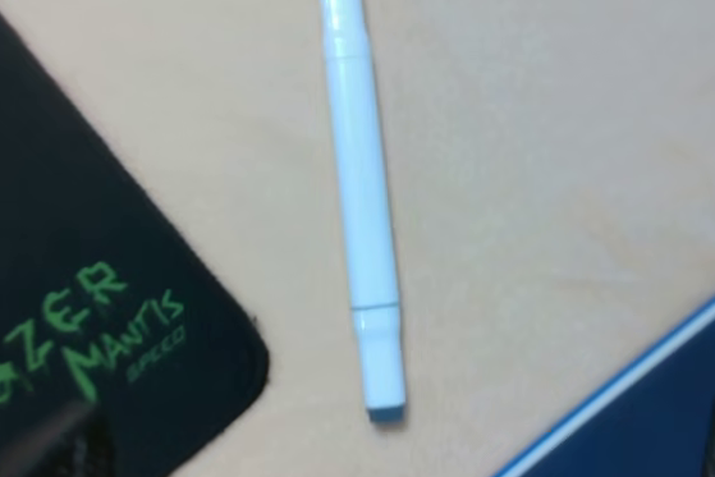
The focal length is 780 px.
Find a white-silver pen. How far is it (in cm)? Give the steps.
Location: (360, 186)
Edge pixels: (340, 187), (387, 182)
Size in the image = sqrt((387 - 340)**2 + (187 - 182)**2) = 47 px
Actual size ~ 1.5 cm
Depth = focal length * actual size / size in the image = 780 * 1.5 / 47 = 24.9 cm
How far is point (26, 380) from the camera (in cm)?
24.3
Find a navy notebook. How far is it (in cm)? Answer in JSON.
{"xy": [644, 466], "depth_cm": 24.1}
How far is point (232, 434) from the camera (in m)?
0.249
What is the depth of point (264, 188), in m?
0.250
